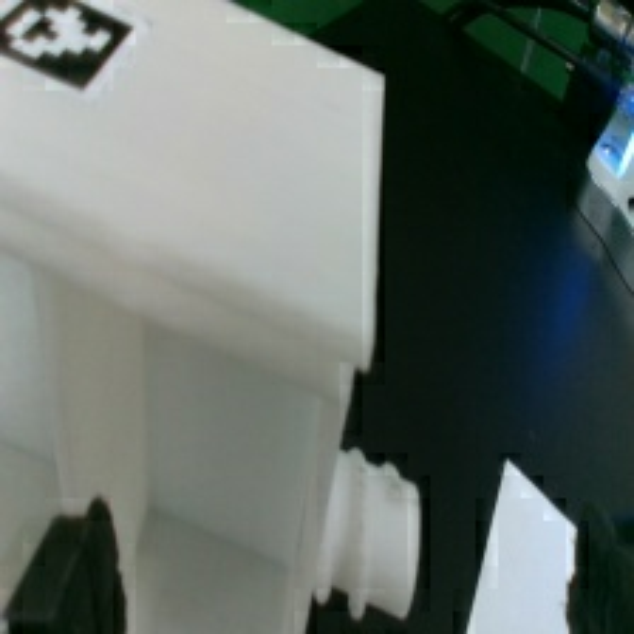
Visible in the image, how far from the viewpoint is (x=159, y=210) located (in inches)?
2.76

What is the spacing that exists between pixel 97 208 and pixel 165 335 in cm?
8.3

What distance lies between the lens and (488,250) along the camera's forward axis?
33.2 cm

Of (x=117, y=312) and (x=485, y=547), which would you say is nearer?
(x=117, y=312)

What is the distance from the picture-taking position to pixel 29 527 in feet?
0.544

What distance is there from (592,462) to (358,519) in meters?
0.193

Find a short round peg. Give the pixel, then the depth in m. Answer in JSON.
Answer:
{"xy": [372, 542], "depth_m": 0.121}

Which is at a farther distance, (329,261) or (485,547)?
(485,547)

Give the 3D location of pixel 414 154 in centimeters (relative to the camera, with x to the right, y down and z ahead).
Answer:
(7.9, -7.5, 37.9)

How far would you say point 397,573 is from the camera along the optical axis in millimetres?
121

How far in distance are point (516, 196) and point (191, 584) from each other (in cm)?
32.3

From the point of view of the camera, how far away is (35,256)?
2.87 inches

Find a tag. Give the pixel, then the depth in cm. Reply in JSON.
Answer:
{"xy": [63, 41], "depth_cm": 8.8}

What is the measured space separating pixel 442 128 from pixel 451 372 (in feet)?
0.649

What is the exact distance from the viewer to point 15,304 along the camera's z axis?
15.5cm

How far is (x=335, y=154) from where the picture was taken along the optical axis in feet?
0.297

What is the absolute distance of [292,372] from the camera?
0.242 ft

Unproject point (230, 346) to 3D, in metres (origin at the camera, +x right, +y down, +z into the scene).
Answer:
(-0.015, 0.003, 0.074)

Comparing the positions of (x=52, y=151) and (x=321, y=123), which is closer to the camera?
(x=52, y=151)
